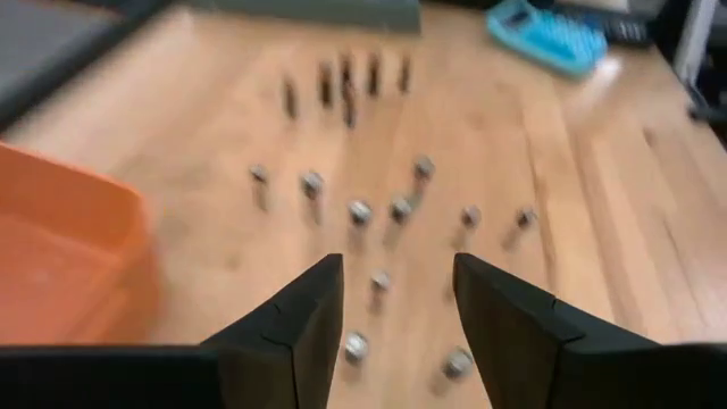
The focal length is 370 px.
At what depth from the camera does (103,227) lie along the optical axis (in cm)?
25.1

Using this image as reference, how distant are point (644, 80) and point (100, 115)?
0.659m

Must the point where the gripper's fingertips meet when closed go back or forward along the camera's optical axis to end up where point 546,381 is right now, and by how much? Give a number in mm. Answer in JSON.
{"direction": "back", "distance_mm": 47}

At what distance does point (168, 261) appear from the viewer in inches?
10.41

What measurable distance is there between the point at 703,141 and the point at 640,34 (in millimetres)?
226

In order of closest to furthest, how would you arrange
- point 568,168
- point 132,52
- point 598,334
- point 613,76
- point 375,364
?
point 598,334
point 375,364
point 568,168
point 132,52
point 613,76

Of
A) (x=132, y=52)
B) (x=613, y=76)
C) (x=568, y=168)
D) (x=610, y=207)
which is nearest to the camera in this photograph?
(x=610, y=207)

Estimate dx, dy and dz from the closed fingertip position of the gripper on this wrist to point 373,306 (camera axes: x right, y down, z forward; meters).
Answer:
(-0.006, 0.049, 0.149)

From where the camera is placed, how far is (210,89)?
39.4 centimetres

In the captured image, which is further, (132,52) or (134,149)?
(132,52)

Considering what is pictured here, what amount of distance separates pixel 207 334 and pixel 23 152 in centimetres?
15.4

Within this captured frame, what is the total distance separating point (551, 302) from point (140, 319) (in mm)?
236

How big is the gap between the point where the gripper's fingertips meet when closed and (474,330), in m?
0.027

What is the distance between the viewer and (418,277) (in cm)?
27.7

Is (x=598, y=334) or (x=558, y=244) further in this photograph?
(x=558, y=244)

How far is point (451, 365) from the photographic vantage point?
23.8 centimetres

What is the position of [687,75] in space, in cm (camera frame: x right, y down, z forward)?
(44.9, -18.6, 51.0)

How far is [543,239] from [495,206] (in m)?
0.048

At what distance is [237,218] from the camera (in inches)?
11.57

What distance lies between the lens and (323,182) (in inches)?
12.87

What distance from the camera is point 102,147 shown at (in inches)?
12.84

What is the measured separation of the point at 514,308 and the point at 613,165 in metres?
0.389

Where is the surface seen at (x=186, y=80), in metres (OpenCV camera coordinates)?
(-0.196, -0.140, 0.400)

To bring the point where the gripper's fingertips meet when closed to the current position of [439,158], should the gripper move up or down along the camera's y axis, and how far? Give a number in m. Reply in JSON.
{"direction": "up", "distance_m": 0.068}

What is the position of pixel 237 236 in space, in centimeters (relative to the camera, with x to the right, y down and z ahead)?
(-9.9, 2.2, 28.3)

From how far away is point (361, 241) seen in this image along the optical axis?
0.278m

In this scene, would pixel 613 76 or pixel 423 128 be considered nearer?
pixel 423 128
